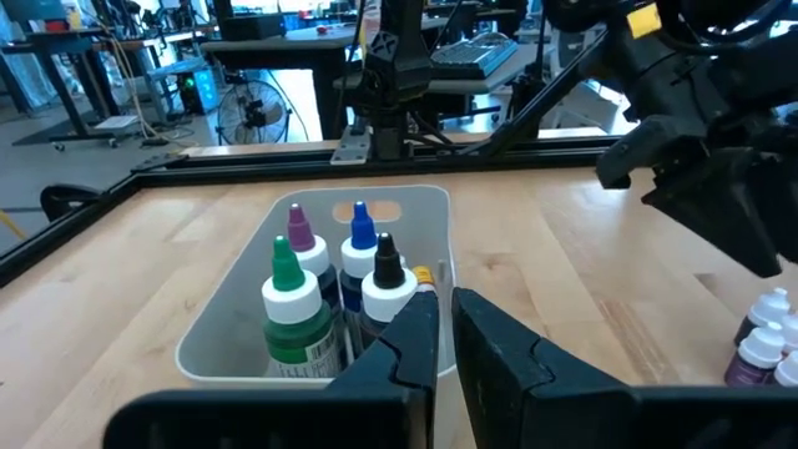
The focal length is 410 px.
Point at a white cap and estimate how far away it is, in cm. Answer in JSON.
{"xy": [292, 306], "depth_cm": 19.0}
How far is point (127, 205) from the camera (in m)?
0.528
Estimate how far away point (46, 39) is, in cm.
327.6
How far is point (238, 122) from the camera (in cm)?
310.3
